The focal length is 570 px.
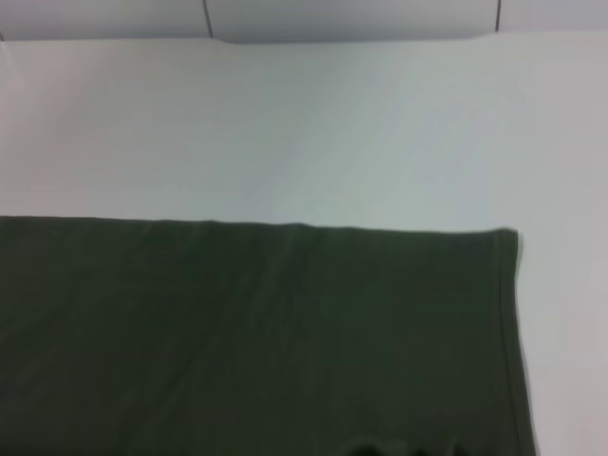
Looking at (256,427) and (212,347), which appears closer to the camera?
(256,427)

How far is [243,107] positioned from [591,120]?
36.4cm

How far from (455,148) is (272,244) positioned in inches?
8.17

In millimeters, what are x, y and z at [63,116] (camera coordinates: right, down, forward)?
(-295, -137, 696)

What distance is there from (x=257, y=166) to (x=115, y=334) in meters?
0.222

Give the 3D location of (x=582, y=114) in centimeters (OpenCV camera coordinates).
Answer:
(26.8, -11.4, 57.1)

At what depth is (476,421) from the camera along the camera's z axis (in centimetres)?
32.9

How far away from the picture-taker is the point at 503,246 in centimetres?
43.7

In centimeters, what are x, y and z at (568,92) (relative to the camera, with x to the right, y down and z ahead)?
(27.1, -14.4, 60.7)

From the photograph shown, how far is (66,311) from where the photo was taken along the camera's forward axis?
0.438 metres

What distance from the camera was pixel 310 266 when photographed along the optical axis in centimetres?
44.5

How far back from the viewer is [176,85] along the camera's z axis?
28.81 inches

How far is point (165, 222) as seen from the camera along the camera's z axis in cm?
50.9

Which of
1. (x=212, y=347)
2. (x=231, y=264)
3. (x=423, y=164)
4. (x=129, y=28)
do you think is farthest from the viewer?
(x=129, y=28)

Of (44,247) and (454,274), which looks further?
(44,247)

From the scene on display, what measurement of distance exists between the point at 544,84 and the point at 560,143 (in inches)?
4.80

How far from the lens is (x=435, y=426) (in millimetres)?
329

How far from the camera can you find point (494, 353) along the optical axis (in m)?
0.364

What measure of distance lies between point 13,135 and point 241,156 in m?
0.290

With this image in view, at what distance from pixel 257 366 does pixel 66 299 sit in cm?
17.3

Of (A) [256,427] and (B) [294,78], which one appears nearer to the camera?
(A) [256,427]

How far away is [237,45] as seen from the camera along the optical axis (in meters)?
0.813

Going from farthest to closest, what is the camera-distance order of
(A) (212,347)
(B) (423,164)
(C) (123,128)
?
(C) (123,128) → (B) (423,164) → (A) (212,347)
